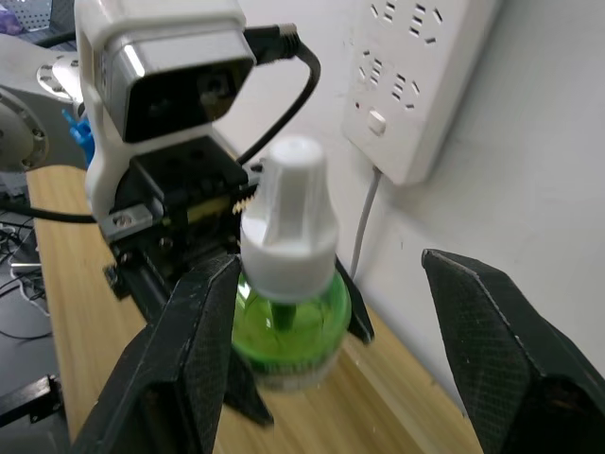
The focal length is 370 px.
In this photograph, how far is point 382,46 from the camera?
0.763 ft

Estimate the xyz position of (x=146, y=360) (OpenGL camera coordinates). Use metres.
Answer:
(-0.026, -0.023, -0.062)

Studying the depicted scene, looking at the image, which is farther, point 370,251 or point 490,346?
point 370,251

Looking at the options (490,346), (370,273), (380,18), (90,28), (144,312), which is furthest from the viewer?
(370,273)

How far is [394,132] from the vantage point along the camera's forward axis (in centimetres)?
25.1

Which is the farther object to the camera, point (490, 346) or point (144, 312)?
point (144, 312)

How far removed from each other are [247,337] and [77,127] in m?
0.125

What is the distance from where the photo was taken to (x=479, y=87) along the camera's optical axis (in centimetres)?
23.6

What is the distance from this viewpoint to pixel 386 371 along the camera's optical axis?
14.28 inches

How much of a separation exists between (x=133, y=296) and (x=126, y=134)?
58mm

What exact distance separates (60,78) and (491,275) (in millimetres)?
217

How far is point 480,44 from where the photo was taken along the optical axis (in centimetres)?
20.5

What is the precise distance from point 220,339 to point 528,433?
6.0cm

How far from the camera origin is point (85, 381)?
345 millimetres

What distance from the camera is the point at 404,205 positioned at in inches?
12.72

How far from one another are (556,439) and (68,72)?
23.9 cm

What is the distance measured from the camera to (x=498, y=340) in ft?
0.220

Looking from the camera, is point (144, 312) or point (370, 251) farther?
point (370, 251)

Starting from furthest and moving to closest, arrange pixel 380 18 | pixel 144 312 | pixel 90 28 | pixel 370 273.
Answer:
pixel 370 273 > pixel 380 18 > pixel 144 312 > pixel 90 28

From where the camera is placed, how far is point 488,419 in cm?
7.0

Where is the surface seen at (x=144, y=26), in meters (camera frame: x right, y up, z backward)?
(-0.042, 0.052, -0.097)

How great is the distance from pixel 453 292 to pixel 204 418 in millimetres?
61

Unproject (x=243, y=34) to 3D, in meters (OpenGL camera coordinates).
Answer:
(-0.018, 0.059, -0.115)
